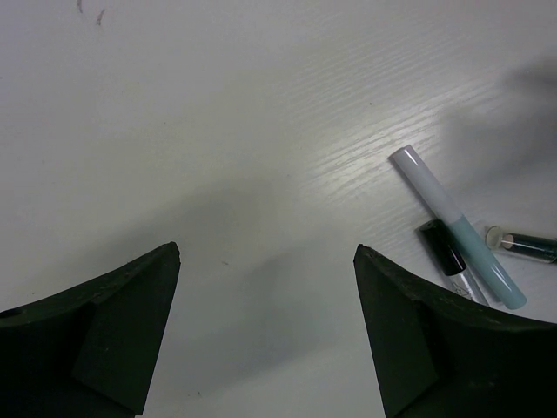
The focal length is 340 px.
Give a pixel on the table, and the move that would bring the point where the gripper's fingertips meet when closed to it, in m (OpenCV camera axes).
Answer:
(218, 131), offset (-0.034, -0.070, 0.073)

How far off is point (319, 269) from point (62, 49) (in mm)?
224

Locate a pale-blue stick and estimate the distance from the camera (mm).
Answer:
[457, 228], 212 mm

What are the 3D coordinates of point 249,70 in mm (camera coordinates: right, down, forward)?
(-21, -90, 220)

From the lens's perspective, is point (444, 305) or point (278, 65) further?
point (278, 65)

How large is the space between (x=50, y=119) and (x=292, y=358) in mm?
227

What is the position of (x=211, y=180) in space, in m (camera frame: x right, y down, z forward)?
(-0.046, -0.019, 0.224)

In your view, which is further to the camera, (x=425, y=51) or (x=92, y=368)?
(x=425, y=51)

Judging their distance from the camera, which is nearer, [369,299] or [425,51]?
[369,299]

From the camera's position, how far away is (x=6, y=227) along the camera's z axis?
0.755 feet

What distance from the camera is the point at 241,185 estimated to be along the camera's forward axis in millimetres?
224

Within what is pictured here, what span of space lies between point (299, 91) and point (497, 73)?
0.415 ft

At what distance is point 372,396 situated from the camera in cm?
22.9

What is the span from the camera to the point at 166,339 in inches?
9.09

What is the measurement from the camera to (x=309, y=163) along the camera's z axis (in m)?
0.222

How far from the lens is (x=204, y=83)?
221mm

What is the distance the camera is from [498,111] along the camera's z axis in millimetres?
216

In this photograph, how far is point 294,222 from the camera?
0.224 metres

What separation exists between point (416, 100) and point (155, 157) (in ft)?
0.570
